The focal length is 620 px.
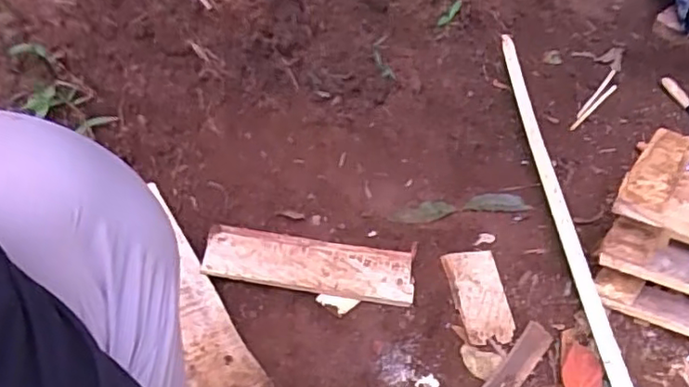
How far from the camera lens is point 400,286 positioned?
2.801ft

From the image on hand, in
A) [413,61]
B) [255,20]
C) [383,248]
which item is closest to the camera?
[383,248]

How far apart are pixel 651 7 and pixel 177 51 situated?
3.597 ft

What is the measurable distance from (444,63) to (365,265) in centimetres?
52.4

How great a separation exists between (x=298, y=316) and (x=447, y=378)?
8.90 inches

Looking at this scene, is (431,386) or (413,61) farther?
(413,61)

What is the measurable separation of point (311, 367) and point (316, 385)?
3.0cm

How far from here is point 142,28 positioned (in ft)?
3.29

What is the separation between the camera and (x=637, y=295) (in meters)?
0.80

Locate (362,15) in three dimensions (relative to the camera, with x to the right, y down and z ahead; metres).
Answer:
(0.042, -0.317, 1.182)

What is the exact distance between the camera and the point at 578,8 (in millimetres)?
1392

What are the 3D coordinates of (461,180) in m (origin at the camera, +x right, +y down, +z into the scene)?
(0.200, -0.021, 1.036)

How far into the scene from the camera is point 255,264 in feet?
2.88

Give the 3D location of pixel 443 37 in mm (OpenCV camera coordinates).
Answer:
(203, -304, 1255)

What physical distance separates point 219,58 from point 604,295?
691 millimetres

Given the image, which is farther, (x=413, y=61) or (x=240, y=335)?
(x=413, y=61)

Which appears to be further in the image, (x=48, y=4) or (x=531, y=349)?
(x=48, y=4)

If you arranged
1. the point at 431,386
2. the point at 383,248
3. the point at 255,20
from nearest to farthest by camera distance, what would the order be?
the point at 431,386 → the point at 383,248 → the point at 255,20

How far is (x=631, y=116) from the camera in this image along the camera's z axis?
116.7 cm

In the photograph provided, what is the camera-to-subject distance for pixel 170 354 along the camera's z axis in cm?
38.9

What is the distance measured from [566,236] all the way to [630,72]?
580mm

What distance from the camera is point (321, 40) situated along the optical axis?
111.1 centimetres

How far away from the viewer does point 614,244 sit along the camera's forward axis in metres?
0.76
